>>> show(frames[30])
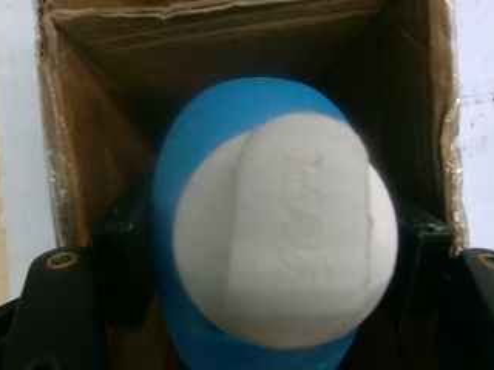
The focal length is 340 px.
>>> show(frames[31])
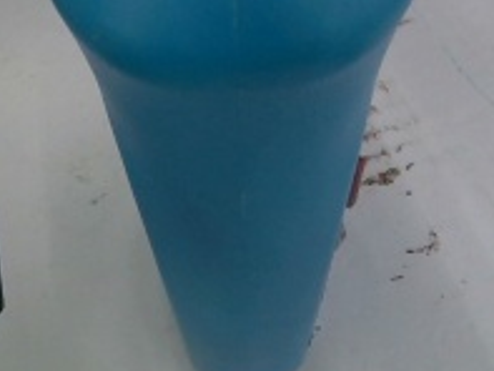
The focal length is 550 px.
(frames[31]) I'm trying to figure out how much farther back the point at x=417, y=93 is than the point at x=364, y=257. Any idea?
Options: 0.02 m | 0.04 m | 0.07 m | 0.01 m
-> 0.04 m
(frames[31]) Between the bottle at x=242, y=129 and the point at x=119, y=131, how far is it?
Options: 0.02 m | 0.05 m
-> 0.02 m
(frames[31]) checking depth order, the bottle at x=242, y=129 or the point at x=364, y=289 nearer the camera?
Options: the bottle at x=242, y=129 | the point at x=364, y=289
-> the bottle at x=242, y=129
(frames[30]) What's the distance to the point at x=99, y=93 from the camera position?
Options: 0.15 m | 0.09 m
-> 0.09 m
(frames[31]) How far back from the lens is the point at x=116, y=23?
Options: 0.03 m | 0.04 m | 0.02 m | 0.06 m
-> 0.06 m
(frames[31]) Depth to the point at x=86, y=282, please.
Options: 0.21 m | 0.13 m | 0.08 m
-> 0.21 m
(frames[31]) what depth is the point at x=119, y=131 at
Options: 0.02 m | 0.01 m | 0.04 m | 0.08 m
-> 0.08 m
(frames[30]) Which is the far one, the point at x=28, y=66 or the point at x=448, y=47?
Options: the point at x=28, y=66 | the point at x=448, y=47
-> the point at x=28, y=66
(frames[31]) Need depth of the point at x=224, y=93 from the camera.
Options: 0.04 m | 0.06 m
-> 0.06 m
